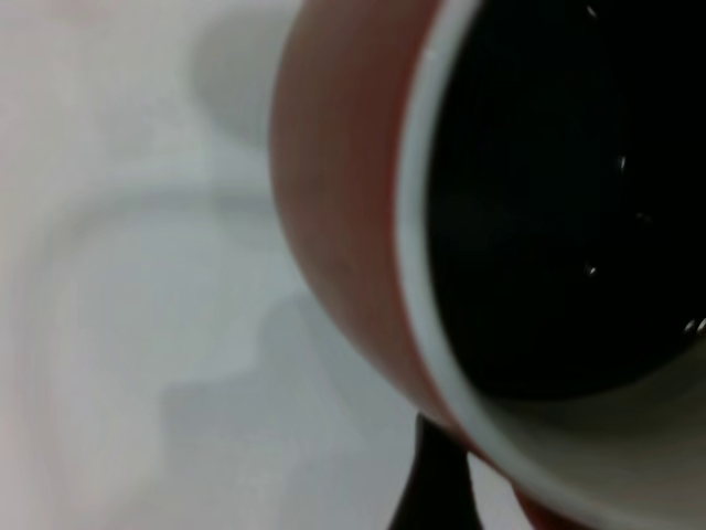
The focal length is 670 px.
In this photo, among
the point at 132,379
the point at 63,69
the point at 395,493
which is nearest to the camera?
the point at 63,69

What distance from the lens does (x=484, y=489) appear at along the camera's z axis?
19.5 cm

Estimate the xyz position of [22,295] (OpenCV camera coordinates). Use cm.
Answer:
(-7.5, 0.6, 15.6)

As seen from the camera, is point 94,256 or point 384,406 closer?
point 94,256

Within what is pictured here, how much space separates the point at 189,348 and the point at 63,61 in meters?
0.07

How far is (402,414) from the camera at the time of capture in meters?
0.18

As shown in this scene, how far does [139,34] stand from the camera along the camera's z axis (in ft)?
0.48

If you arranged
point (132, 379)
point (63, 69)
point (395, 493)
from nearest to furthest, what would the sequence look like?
point (63, 69) < point (132, 379) < point (395, 493)

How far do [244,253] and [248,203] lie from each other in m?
0.01

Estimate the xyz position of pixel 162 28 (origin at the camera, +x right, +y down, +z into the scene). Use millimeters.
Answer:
(-40, -53, 147)

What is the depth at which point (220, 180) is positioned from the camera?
0.517 ft

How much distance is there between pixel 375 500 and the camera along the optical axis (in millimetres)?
188

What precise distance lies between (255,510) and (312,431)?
0.03m

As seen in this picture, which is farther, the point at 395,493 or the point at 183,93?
the point at 395,493

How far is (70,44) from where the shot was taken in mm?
145

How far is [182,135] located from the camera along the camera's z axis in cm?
15.4

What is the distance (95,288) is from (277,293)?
43 millimetres

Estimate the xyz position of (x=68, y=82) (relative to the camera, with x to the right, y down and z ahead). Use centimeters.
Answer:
(-6.0, -4.1, 14.6)

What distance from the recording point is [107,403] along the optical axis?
16.6 cm

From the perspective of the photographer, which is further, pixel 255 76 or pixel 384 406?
pixel 384 406

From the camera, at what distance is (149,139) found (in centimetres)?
15.3

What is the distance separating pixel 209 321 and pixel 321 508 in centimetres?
6.3
